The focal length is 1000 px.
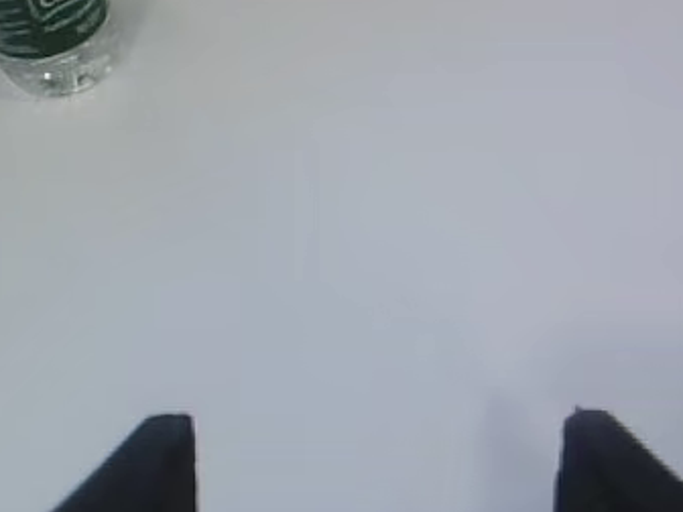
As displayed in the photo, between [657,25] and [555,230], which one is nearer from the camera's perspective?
[555,230]

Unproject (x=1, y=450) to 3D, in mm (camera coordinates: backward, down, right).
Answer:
(-372, 71, -124)

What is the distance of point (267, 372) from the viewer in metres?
0.379

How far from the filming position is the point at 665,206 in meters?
0.407

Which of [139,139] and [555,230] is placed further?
[139,139]

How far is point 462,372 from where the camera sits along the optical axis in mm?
371

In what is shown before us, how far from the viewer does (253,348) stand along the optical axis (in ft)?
1.269

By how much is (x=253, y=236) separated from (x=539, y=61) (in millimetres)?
160

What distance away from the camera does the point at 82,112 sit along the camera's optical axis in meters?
0.474

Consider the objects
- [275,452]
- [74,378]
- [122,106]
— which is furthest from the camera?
[122,106]

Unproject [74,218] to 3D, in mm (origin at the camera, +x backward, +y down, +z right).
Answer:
(-435, -16, -116)

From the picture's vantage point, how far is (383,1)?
500 mm

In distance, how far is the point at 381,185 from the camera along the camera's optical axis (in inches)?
16.88

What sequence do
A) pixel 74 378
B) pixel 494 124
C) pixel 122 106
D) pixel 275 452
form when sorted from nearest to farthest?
pixel 275 452, pixel 74 378, pixel 494 124, pixel 122 106

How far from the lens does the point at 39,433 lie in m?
0.374

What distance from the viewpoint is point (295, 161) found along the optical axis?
1.451 ft

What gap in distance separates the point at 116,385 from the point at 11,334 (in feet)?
0.174

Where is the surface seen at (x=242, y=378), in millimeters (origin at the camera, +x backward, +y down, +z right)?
(-379, 46, -37)

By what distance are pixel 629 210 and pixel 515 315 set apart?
70mm

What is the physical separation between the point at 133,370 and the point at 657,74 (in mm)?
265

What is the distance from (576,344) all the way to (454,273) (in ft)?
0.183

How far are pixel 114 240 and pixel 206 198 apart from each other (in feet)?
0.140

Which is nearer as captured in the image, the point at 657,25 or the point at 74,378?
the point at 74,378
